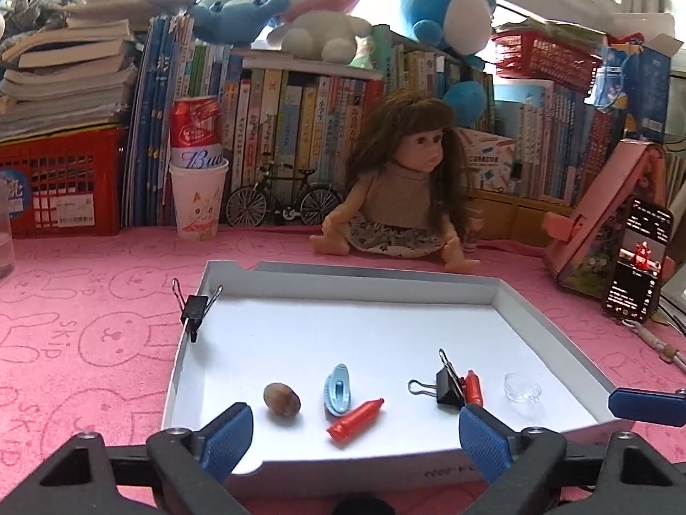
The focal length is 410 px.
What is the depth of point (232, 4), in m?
0.465
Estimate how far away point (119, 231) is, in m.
0.506
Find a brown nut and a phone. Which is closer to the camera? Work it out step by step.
Brown nut: pixel (281, 399), depth ≈ 24.0 cm
Phone: pixel (636, 263), depth ≈ 46.9 cm
Comparison: 24.0 < 46.9
Closer to the camera: brown nut
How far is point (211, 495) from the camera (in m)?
0.068
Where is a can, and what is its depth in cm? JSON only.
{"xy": [196, 130], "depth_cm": 42.8}
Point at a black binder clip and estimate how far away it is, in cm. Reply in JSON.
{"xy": [444, 385], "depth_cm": 28.0}
